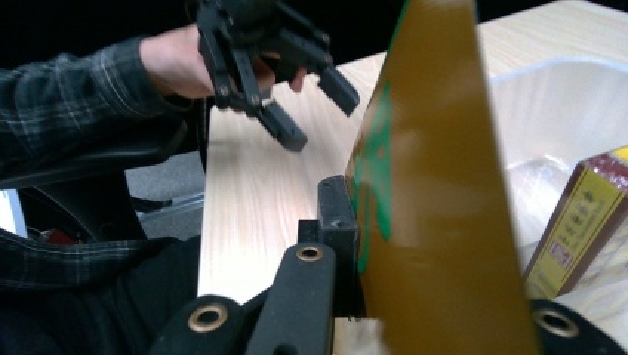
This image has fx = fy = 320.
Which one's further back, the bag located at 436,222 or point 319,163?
point 319,163
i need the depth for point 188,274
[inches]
14.4
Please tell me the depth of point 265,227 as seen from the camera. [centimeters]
30.2
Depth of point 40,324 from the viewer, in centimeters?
30.5
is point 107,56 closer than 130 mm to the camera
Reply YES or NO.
NO.
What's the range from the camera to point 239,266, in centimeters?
27.6
